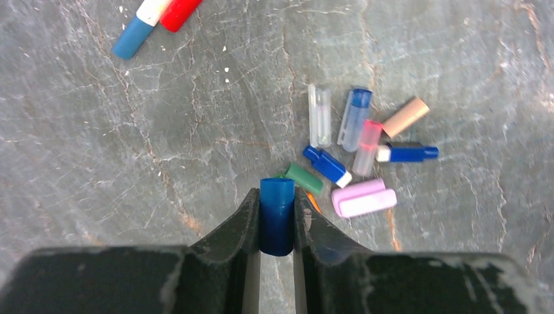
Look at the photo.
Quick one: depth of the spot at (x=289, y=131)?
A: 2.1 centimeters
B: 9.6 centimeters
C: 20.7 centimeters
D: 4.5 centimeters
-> C
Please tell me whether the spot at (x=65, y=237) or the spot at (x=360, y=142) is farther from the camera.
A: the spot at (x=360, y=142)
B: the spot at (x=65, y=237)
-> B
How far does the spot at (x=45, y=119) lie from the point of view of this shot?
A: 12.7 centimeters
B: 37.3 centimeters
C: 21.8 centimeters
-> C
